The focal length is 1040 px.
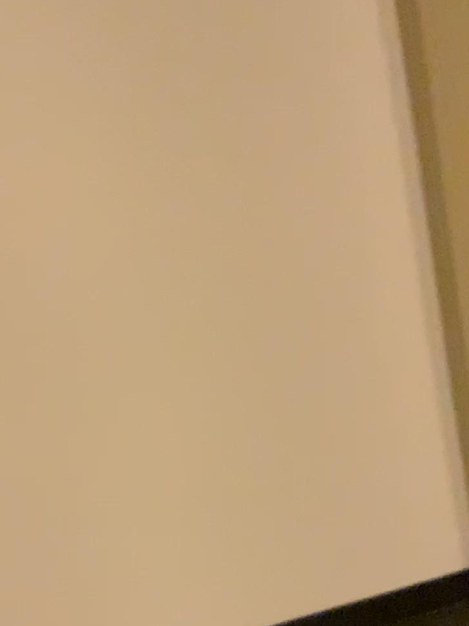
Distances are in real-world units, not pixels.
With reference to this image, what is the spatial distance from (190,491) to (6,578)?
0.54 meters

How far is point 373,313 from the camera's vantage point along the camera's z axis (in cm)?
285

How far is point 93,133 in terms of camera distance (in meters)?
2.60

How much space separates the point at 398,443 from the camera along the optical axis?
9.56ft

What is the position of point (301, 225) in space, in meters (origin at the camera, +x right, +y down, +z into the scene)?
(0.17, -0.23, 2.77)

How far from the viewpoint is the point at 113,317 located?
2.67m

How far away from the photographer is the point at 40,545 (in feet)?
8.82

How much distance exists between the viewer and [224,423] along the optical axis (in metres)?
2.78

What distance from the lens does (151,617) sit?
2797 millimetres

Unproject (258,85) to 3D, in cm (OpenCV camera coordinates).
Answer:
(6, -57, 269)

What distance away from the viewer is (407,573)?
2960 millimetres

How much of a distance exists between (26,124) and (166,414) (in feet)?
2.67

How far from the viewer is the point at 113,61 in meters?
2.59

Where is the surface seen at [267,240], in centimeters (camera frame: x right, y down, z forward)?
(9, -19, 275)
